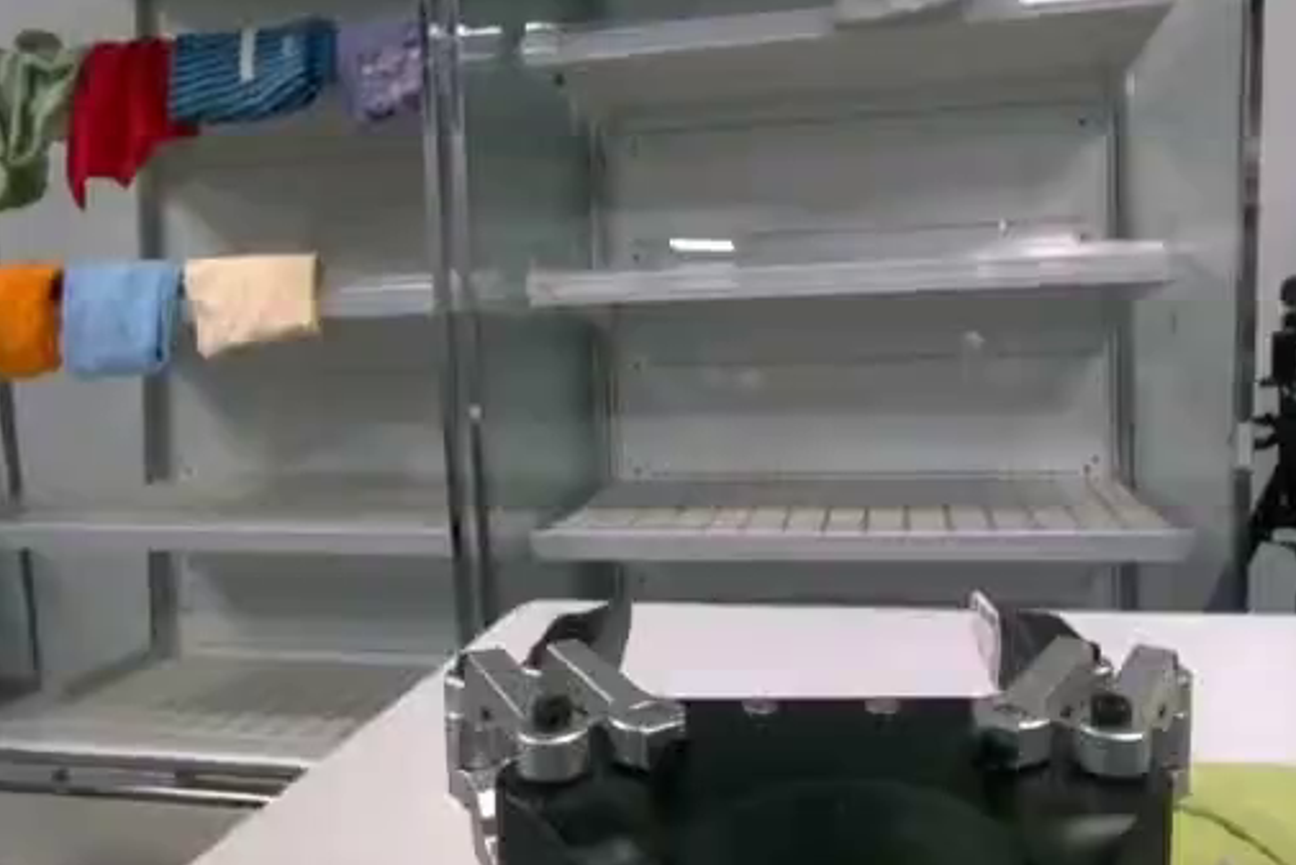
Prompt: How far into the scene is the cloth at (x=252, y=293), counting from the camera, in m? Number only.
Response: 1.3

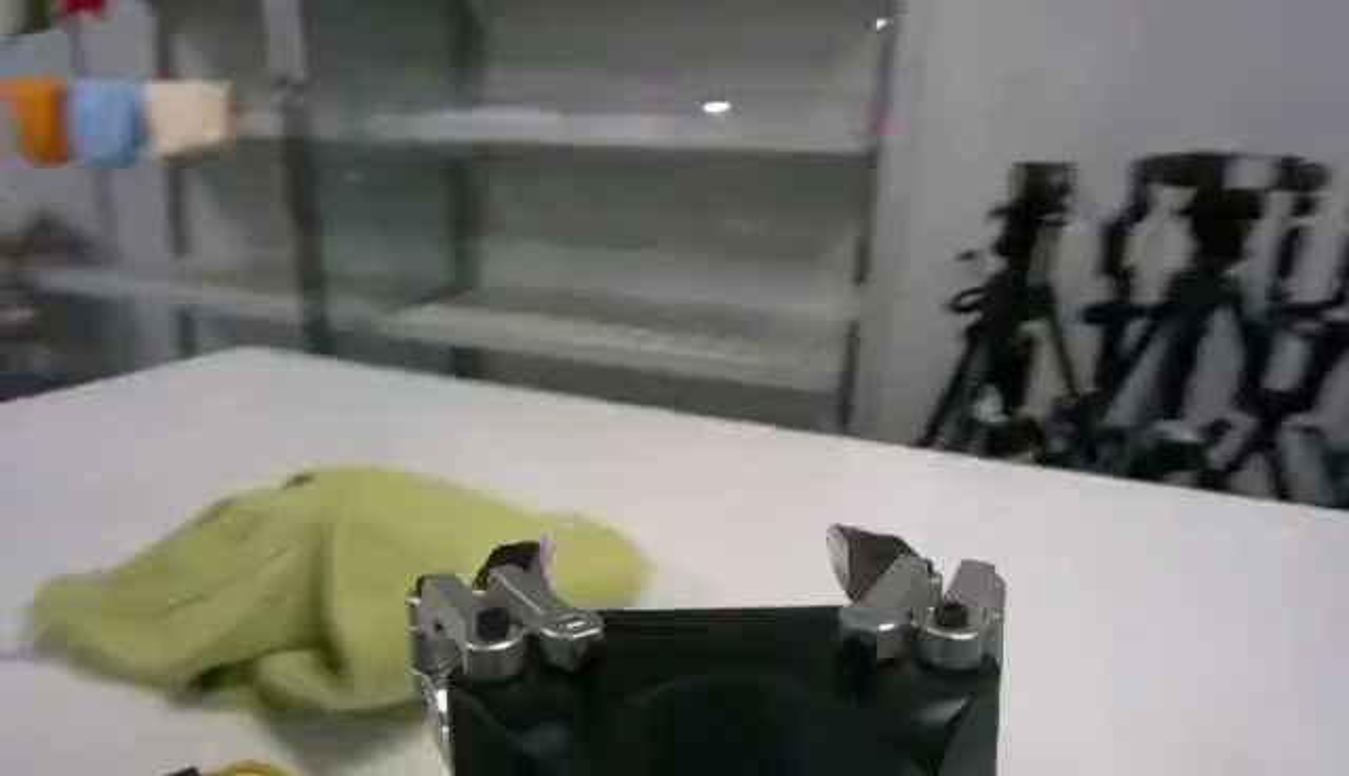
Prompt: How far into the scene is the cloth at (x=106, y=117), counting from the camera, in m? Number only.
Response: 1.4

